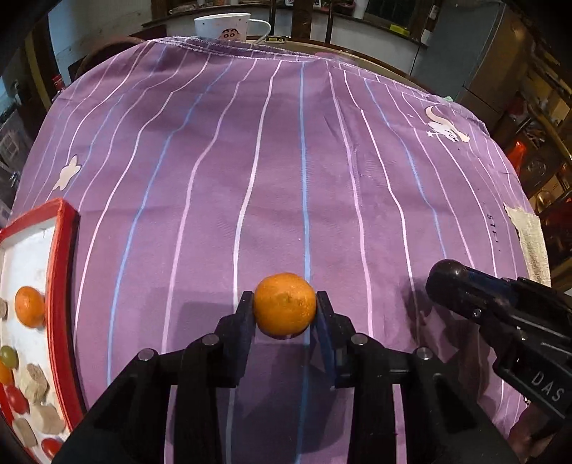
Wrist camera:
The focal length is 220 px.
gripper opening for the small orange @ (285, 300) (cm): 3
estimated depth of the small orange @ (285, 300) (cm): 10
